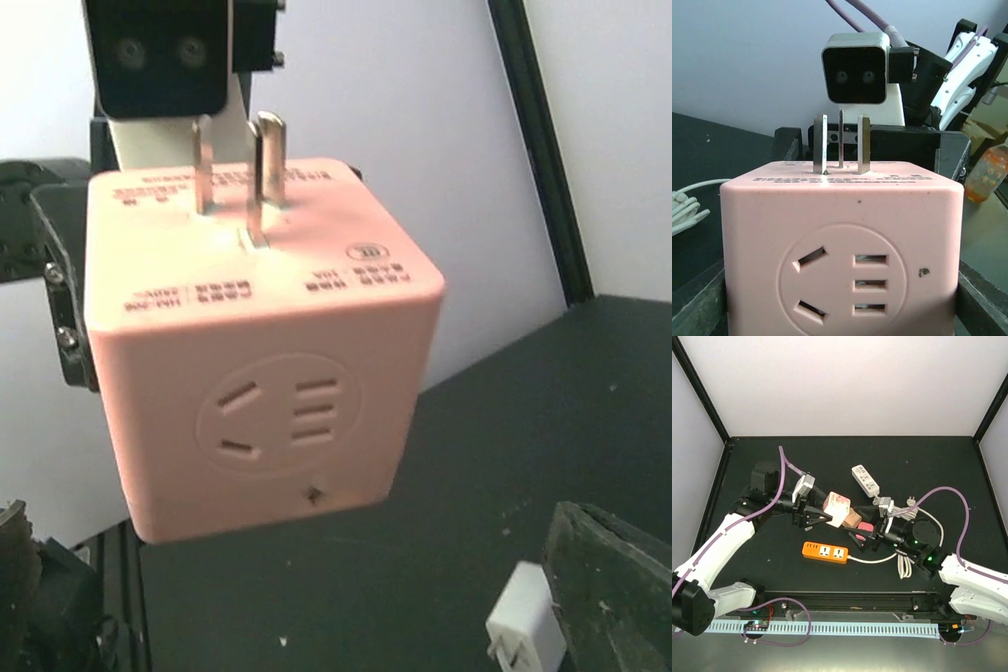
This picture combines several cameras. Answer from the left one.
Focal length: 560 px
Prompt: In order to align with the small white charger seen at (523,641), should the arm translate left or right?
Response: Right

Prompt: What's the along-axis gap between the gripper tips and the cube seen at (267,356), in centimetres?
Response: 1.0 cm

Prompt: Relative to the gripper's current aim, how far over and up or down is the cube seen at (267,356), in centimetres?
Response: Left: 0.4 cm, then up: 3.0 cm

